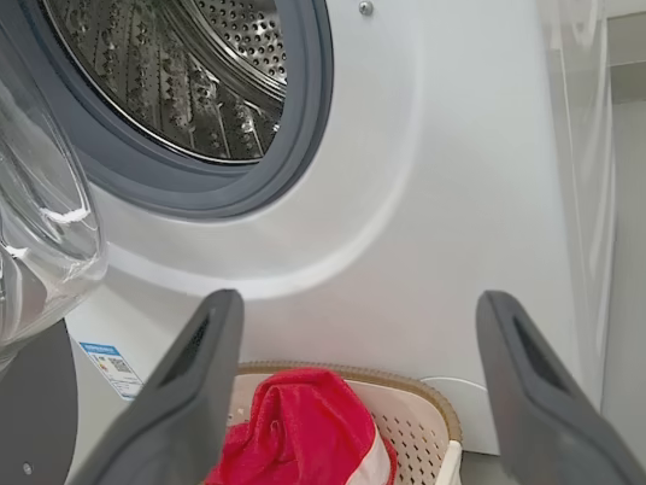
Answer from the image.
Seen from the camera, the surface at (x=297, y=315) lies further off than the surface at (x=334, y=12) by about 17.3 cm.
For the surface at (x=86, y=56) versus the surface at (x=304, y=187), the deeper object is the surface at (x=86, y=56).
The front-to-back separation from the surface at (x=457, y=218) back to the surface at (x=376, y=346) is 11.9 cm.
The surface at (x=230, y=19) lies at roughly 73.9 cm from the camera.
